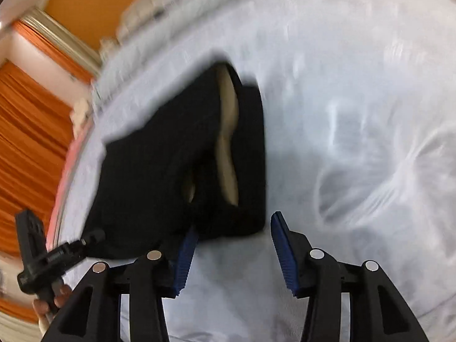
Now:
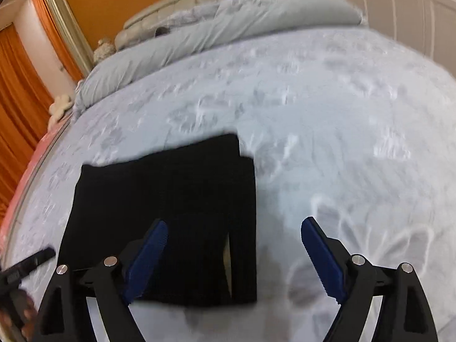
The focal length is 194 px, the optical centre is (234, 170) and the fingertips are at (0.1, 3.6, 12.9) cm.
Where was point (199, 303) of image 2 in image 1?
[222, 236]
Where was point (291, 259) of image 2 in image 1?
[317, 167]
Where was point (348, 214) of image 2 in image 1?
[371, 112]
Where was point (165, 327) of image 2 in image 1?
[195, 271]
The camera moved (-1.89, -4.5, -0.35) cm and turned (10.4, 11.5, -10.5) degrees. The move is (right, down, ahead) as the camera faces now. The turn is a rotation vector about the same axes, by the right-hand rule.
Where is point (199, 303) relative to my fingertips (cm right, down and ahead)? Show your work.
In image 1: (222, 236)
Lens distortion: too large to triangulate
Estimated depth ≈ 14.4 cm
Right of the camera ≈ -3.2 cm
Down from the camera ≈ 12.2 cm
From the fingertips = (right, down, depth) - fingertips = (-3.2, 12.2, 14.4) - (0.1, 3.6, 12.9) = (-3.3, 8.6, 1.5) cm
Between the fingers? no
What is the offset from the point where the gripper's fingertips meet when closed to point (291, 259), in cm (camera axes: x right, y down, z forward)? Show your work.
In image 1: (317, 167)
Lens distortion: too large to triangulate
Estimated depth ≈ 15.6 cm
Right of the camera ≈ 5.2 cm
Down from the camera ≈ 8.0 cm
From the fingertips = (right, down, depth) - fingertips = (5.2, 8.0, 15.6) - (0.1, 3.6, 12.9) = (5.1, 4.4, 2.7) cm
Between the fingers? no
